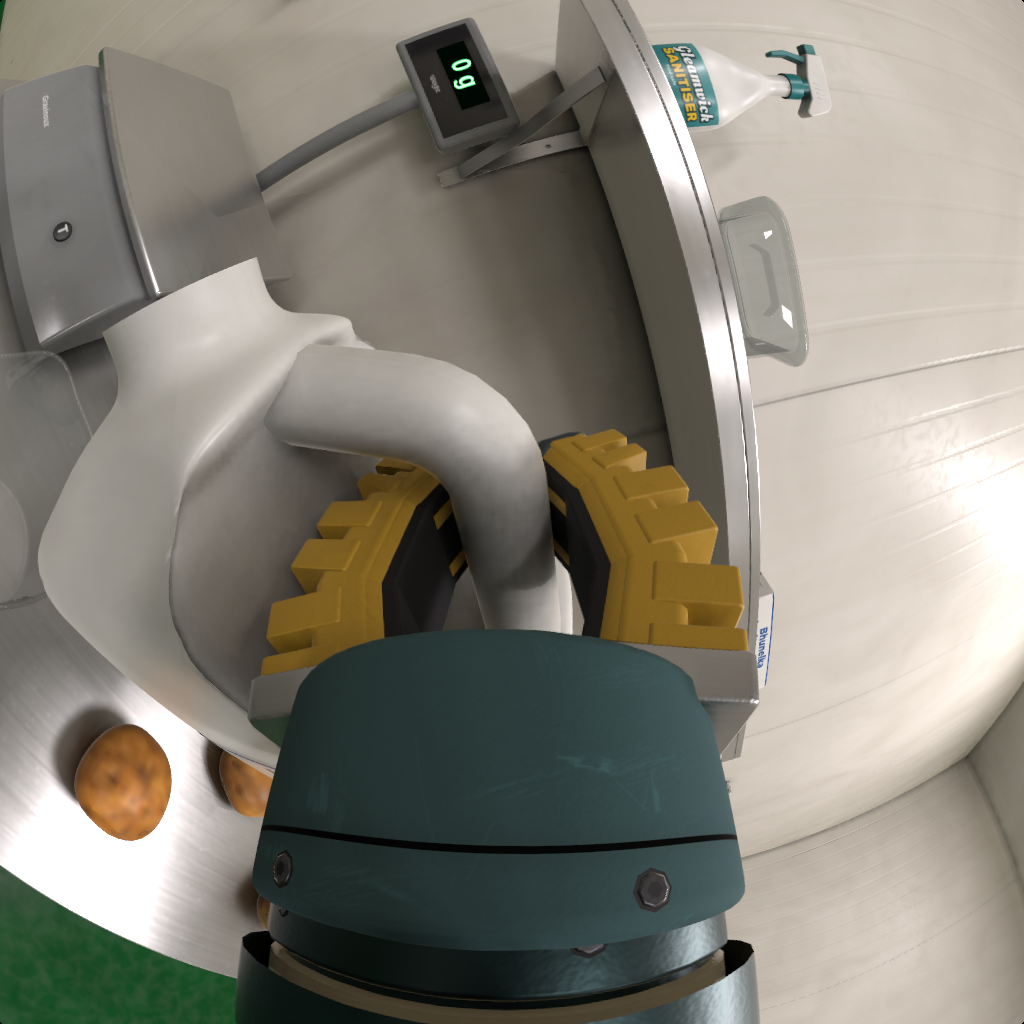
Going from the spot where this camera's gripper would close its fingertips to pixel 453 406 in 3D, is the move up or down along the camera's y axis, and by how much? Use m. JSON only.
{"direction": "up", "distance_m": 0.019}

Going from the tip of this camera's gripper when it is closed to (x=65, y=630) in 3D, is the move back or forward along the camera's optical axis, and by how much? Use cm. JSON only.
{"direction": "forward", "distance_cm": 7.3}

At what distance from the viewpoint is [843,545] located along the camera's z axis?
695 mm

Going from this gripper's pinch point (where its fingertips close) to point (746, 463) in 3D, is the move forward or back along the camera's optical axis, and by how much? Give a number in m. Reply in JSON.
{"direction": "forward", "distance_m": 0.198}

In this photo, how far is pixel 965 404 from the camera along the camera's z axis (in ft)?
1.692

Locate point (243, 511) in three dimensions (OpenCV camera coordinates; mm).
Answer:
(-53, 0, 75)

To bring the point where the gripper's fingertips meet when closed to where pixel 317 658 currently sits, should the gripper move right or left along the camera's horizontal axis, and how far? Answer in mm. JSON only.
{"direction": "left", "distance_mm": 31}

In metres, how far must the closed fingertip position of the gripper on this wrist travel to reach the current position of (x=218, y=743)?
0.144

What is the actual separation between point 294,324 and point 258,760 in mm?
145

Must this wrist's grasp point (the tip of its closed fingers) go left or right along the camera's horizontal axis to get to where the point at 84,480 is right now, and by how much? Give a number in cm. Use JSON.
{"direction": "left", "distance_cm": 9.7}

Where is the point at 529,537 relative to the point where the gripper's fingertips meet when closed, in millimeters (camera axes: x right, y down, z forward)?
(6, 7, -19)

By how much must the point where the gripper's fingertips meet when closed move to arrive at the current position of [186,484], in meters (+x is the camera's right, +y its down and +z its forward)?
(-0.054, -0.004, -0.058)

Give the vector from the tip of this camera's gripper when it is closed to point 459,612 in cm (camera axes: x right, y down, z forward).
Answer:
(-1.6, 3.5, 2.8)

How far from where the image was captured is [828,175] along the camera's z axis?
1.253 ft

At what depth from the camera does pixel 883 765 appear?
4.227 feet

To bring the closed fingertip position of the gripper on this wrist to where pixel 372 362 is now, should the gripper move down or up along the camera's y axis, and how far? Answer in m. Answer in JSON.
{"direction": "up", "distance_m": 0.029}

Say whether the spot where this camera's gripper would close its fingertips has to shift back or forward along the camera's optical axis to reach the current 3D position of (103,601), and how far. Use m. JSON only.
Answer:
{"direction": "back", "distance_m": 0.057}

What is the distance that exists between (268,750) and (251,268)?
0.126 m

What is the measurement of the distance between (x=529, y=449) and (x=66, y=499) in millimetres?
120

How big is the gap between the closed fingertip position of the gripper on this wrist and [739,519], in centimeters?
29.9
